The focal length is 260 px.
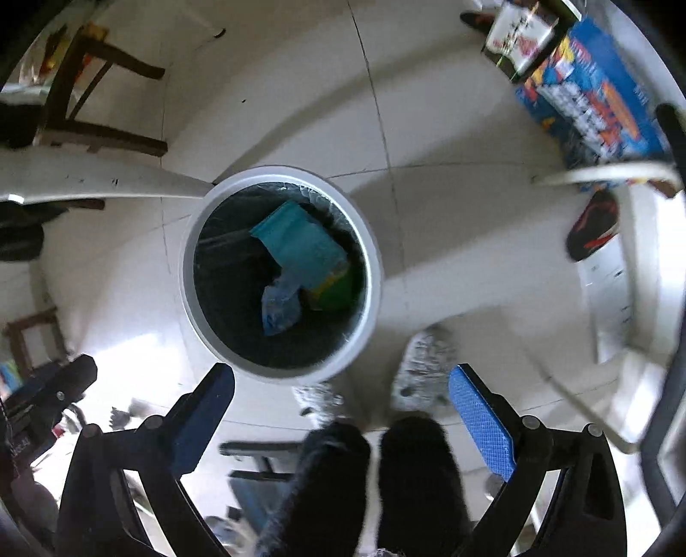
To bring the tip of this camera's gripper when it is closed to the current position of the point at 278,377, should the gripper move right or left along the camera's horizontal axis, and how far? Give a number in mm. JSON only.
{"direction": "left", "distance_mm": 77}

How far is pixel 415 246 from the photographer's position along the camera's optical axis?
50.2 cm

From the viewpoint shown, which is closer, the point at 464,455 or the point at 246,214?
the point at 246,214

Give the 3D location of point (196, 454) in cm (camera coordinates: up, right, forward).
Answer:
(-5.9, -5.2, 7.0)

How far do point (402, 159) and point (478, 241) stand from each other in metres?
0.223

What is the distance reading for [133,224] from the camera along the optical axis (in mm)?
618

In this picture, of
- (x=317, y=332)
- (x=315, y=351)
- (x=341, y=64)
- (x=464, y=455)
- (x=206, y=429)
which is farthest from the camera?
(x=464, y=455)

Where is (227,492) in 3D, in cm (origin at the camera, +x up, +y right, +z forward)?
(-86.4, -48.9, 80.1)

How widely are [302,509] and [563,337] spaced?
66.8 centimetres

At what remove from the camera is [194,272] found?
0.307 metres

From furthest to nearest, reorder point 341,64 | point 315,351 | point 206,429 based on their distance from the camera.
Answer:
1. point 341,64
2. point 315,351
3. point 206,429

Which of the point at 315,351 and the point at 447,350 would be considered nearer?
the point at 315,351

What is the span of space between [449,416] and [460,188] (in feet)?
1.712

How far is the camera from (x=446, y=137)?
445 millimetres

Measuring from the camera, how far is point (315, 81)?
46.0 centimetres

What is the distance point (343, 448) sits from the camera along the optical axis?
444mm

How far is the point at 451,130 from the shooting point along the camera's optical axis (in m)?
0.439

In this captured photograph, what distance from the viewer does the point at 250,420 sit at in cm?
66.5

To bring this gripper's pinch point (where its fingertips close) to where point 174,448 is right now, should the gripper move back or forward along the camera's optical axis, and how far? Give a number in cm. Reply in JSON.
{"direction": "back", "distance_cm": 7.1}

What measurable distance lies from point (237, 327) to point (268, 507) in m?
0.689

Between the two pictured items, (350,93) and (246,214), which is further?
(350,93)

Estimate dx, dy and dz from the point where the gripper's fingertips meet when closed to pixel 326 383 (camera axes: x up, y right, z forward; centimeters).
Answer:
(-15.2, -3.1, 38.1)

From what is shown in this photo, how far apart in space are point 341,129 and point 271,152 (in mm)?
162

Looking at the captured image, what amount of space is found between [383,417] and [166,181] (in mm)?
695

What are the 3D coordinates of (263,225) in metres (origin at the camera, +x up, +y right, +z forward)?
(0.096, -0.117, 0.375)

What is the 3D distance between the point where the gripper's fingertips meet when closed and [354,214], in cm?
15.9

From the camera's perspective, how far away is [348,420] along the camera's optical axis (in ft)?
1.676
